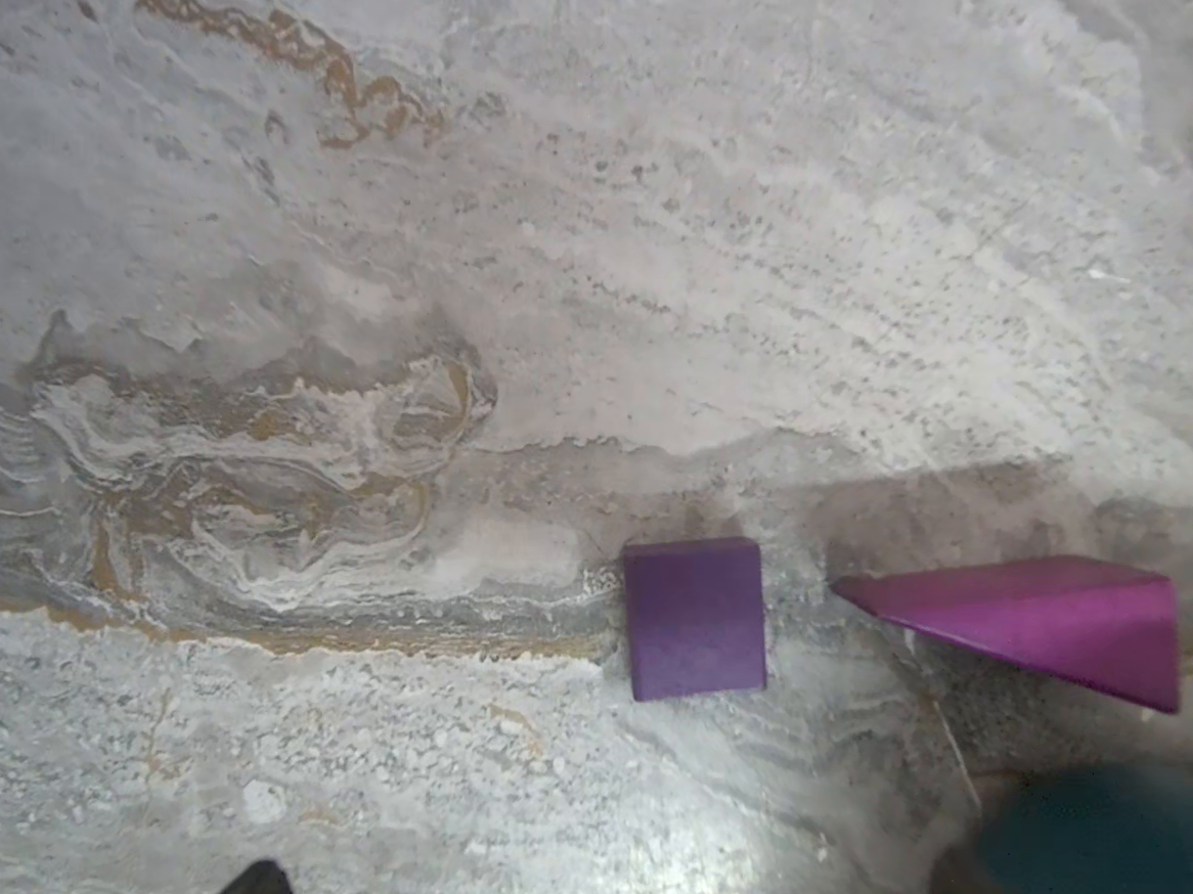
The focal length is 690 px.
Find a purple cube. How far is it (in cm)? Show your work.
Pixel: (697, 617)
Opposite edges: (689, 541), (701, 693)
Apparent size = √((701 - 689)² + (693 - 541)²) = 152 px
Physical size ≈ 3.0 cm
Depth = focal length · physical size / apparent size = 690 · 3.0 / 152 = 13.6 cm
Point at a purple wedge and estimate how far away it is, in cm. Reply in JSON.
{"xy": [1048, 622], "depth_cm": 13.1}
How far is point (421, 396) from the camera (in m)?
0.155
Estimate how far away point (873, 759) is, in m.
0.162
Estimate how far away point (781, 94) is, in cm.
15.1
